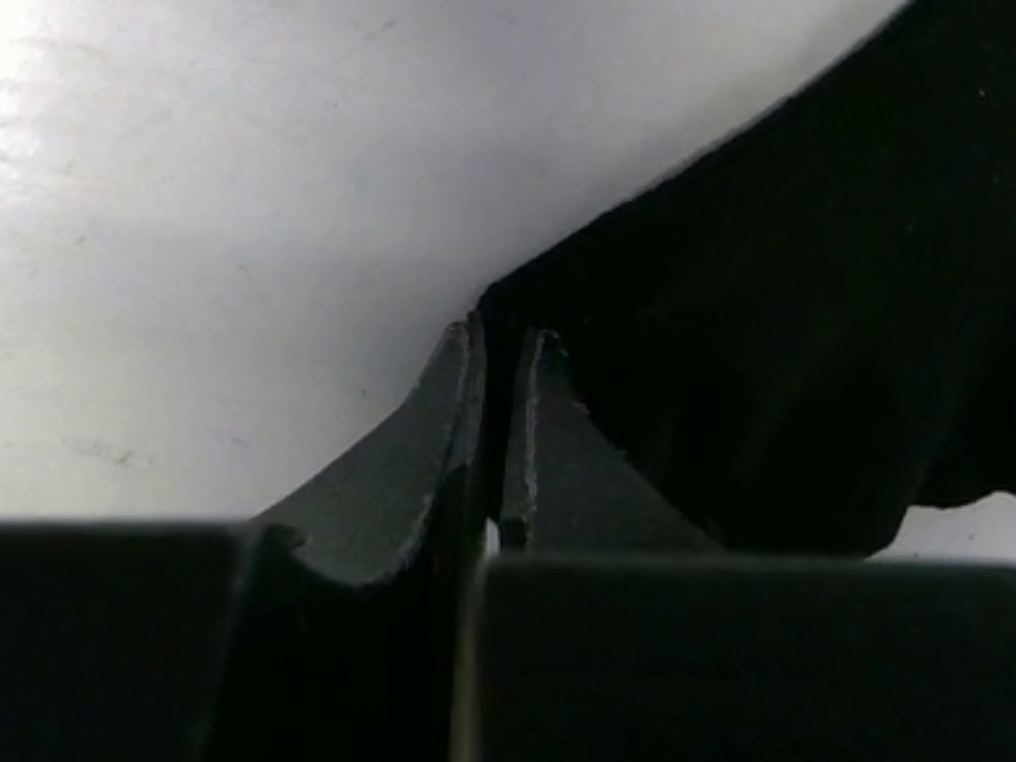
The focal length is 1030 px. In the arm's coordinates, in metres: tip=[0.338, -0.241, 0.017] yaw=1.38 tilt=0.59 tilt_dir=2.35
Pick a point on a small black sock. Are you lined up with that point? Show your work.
Small black sock: pixel (881, 307)
Going straight down, the gripper lands at: (500, 331)
Offset right in the image: about 0.065 m
Offset up in the image: about -0.004 m
Image right, in the arm's axes = (cos(yaw), sin(yaw)) = (cos(1.38), sin(1.38)) = (0.190, 0.982)
Image up, in the arm's axes = (-sin(yaw), cos(yaw)) = (-0.982, 0.190)
Move = offset right * image right + offset up * image up = 0.065 * (0.190, 0.982) + (-0.004) * (-0.982, 0.190) = (0.016, 0.063) m
Target = tip + move = (0.338, -0.241) + (0.016, 0.063) = (0.354, -0.178) m
Length of the move = sqrt(0.016^2 + 0.063^2) = 0.065 m
Lined up (within 0.02 m)? 0.065 >= 0.02, so no
